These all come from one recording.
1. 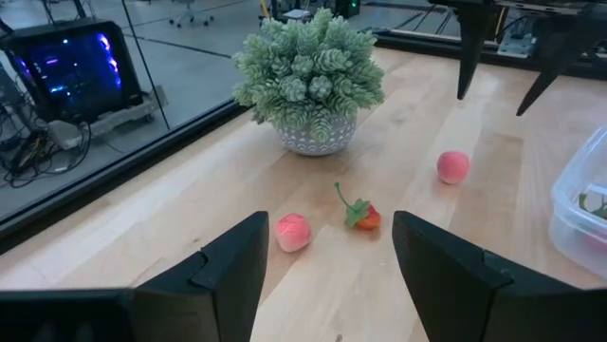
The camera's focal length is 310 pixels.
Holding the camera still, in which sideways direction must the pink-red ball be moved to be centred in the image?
left
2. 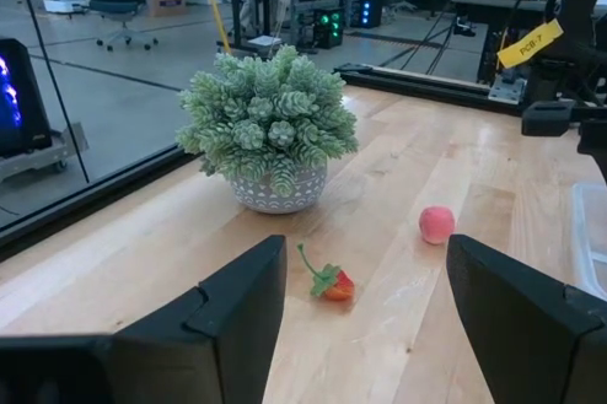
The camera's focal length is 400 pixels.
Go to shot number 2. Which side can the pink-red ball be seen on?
right
